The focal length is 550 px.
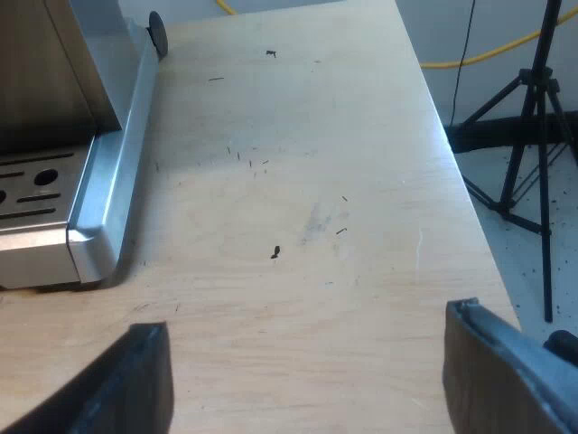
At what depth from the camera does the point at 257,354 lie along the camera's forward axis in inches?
14.83

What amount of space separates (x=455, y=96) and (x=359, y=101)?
3.109 ft

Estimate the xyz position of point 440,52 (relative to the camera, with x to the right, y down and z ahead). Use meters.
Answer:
(0.340, -0.414, 1.323)

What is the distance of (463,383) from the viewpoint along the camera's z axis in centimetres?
10.7

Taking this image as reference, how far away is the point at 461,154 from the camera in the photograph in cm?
159.2

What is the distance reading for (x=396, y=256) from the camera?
0.42 m

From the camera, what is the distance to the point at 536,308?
1.23 m

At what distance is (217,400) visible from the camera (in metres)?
0.36

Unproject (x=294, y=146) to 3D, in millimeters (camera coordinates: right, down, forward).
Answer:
(-2, -76, 523)

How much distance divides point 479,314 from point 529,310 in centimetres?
123.4

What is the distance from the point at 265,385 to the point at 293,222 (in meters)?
0.14

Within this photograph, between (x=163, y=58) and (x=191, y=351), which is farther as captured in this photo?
(x=163, y=58)

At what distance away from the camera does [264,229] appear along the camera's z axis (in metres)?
0.46

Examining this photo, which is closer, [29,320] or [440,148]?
[29,320]

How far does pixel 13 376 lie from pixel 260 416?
17.7 centimetres

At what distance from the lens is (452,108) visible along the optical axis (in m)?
1.45

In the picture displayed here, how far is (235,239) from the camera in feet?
1.48

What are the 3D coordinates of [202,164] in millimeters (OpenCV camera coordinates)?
(-89, -59, 519)

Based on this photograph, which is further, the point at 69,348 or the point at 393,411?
the point at 69,348

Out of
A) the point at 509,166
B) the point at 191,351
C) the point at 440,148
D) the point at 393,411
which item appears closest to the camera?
the point at 393,411

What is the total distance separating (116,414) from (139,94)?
0.48m

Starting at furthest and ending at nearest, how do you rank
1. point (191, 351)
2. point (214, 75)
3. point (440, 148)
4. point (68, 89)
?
1. point (214, 75)
2. point (440, 148)
3. point (68, 89)
4. point (191, 351)

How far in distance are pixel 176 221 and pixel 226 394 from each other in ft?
0.55
